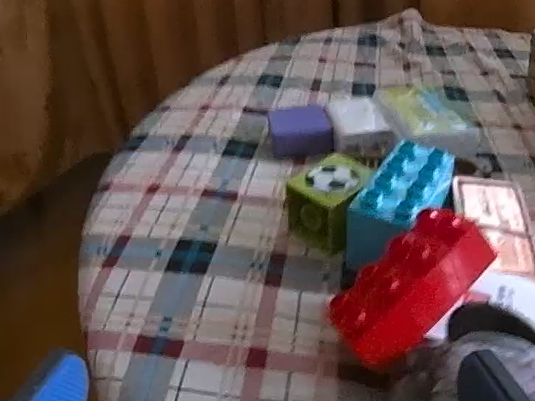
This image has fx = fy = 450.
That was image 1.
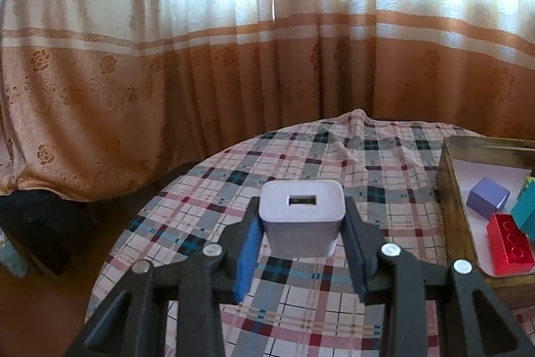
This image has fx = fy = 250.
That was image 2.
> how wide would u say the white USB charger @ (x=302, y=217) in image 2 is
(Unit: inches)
1.3in or so.
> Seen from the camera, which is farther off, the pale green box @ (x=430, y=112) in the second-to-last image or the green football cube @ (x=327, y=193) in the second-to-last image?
The pale green box sits farther back.
